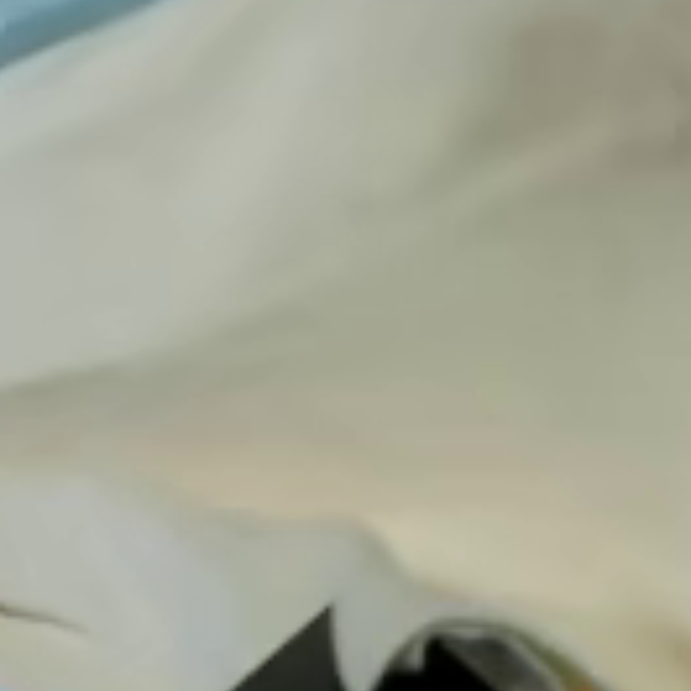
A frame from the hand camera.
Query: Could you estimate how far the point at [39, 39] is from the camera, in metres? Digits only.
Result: 0.308
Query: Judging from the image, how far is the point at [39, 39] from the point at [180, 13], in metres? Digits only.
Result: 0.058
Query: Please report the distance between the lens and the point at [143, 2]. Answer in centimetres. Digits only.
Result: 27.6
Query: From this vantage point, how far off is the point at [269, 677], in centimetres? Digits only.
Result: 15.8
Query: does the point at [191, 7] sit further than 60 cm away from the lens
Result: no
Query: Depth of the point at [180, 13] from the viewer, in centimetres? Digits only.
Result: 26.7
